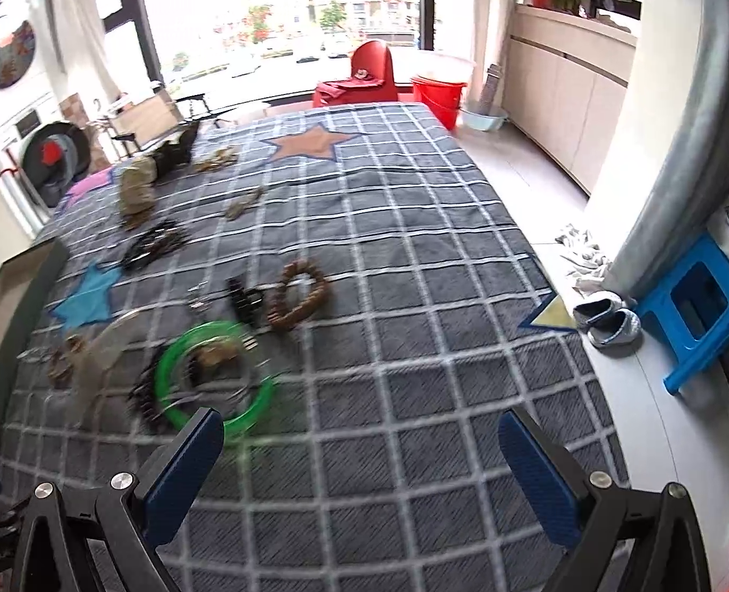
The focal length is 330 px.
Measured from the camera, pixel (295, 178) is 34.8cm away.
Measured from the camera, the closer of pixel (379, 583) and pixel (576, 173) is pixel (379, 583).
Between pixel (618, 222) and pixel (400, 306), the one that lies farther from the camera is pixel (618, 222).
Pixel (568, 93) is at a depth of 111.0cm.
Relative to the camera, pixel (468, 332) sits at a depth of 21.2cm.
The segment joining pixel (379, 583) and pixel (400, 306) has a length of 17.7cm.
